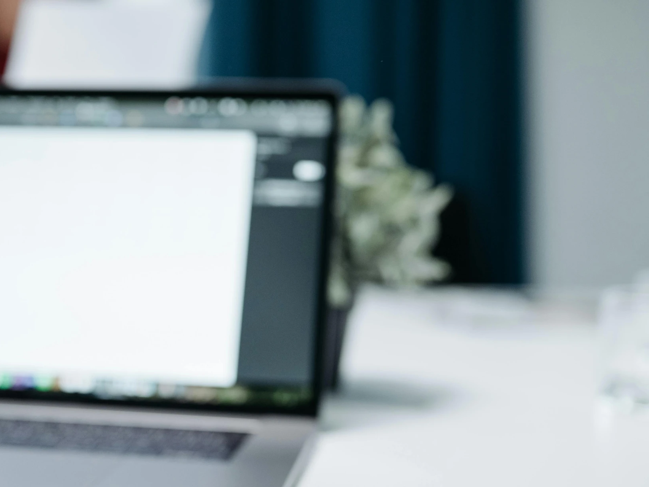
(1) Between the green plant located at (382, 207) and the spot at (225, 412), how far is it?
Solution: 22.2 centimeters
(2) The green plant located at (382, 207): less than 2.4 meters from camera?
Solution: yes
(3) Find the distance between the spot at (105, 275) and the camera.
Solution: 98.8 centimeters
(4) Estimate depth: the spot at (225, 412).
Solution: 95.0 centimeters
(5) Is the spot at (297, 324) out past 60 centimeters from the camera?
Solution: yes
